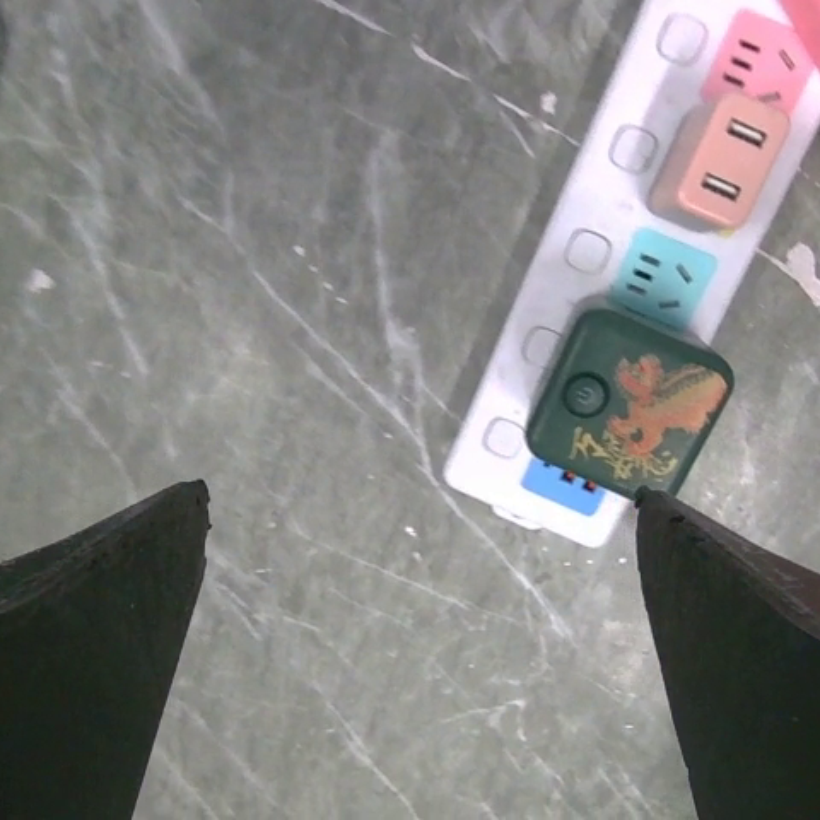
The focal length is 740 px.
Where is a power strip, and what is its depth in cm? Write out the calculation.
Position in the image: (684, 64)
Endpoints: (549, 220), (731, 298)
Span in pixels = √((731 − 549)² + (298 − 220)²) = 198 px
True span ≈ 7.8 cm
Distance = focal length × true span / span in pixels = 740 × 7.8 / 198 = 29.2 cm
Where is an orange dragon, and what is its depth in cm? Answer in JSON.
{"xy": [675, 400], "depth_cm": 24.3}
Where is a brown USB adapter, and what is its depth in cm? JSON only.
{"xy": [730, 137], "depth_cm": 23.5}
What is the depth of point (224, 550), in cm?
38.3
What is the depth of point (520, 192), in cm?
32.1
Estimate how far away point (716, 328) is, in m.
0.321
